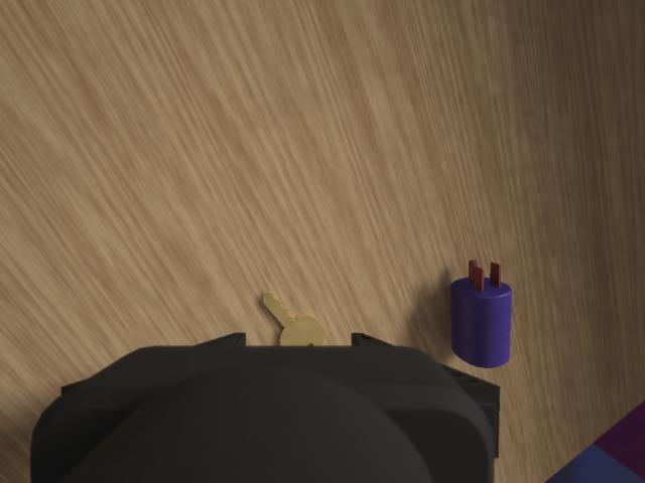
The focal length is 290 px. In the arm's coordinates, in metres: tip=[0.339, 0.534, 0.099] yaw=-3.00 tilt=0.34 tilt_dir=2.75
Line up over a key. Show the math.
Key: pixel (294, 326)
Spot straight below the gripper: (294, 329)
Error right in the picture ≈ 0.000 m
Error up in the picture ≈ 0.002 m
Picture right, in the arm's axes = (cos(yaw), sin(yaw)) = (cos(-3.00), sin(-3.00)) = (-0.990, -0.141)
Picture up, in the arm's axes = (-sin(yaw), cos(yaw)) = (0.141, -0.990)
Move = error right * picture right + error up * picture up = 0.000 * (-0.990, -0.141) + 0.002 * (0.141, -0.990) = (0.000, -0.002) m
Target = tip + move = (0.339, 0.534) + (0.000, -0.002) = (0.339, 0.532) m
Length of the move = sqrt(0.000^2 + (-0.002)^2) = 0.002 m
Lined up before the move (within 0.02 m)? 0.002 < 0.02, so yes
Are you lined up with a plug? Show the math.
Plug: pixel (481, 317)
Spot straight below the gripper: (294, 329)
Error right in the picture ≈ 0.106 m
Error up in the picture ≈ 0.005 m
Picture right, in the arm's axes = (cos(yaw), sin(yaw)) = (cos(-3.00), sin(-3.00)) = (-0.990, -0.141)
Picture up, in the arm's axes = (-sin(yaw), cos(yaw)) = (0.141, -0.990)
Move = error right * picture right + error up * picture up = 0.106 * (-0.990, -0.141) + 0.005 * (0.141, -0.990) = (-0.104, -0.020) m
Target = tip + move = (0.339, 0.534) + (-0.104, -0.020) = (0.235, 0.514) m
Length of the move = sqrt((-0.104)^2 + (-0.020)^2) = 0.106 m
Lined up (within 0.02 m)? 0.106 >= 0.02, so no
